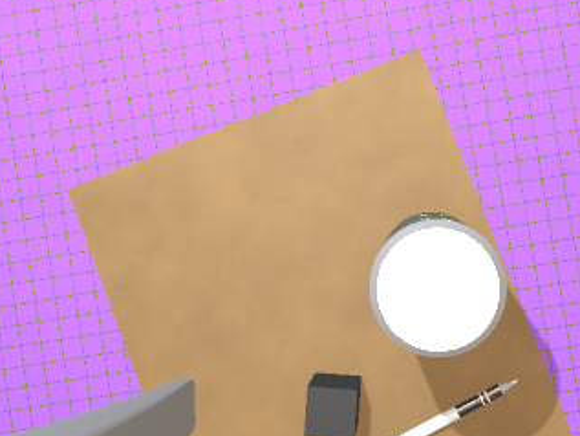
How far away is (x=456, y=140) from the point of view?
0.415 meters

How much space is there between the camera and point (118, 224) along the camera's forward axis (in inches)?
18.11

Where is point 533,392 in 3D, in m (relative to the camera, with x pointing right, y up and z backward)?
(0.159, -0.115, -0.410)

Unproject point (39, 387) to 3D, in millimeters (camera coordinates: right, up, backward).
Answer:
(-165, -113, -476)

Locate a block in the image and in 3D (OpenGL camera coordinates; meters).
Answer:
[332,407], at (0.027, -0.116, -0.405)

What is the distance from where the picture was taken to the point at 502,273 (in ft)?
0.973

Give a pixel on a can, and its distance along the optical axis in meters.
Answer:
(438, 286), 0.300 meters

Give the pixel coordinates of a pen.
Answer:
(434, 424)

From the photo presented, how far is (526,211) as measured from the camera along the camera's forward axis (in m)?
0.408

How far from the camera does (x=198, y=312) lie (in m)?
0.451

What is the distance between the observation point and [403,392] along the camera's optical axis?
427 millimetres

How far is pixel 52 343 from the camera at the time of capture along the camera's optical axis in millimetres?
473

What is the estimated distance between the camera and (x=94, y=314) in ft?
1.531
